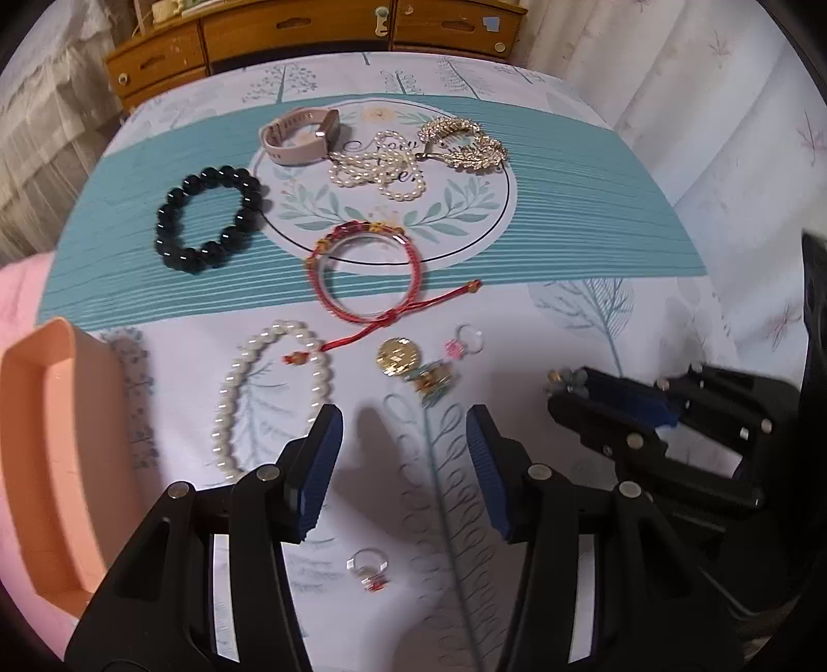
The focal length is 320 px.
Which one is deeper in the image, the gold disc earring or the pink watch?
The pink watch
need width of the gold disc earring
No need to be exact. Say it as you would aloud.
Two centimetres
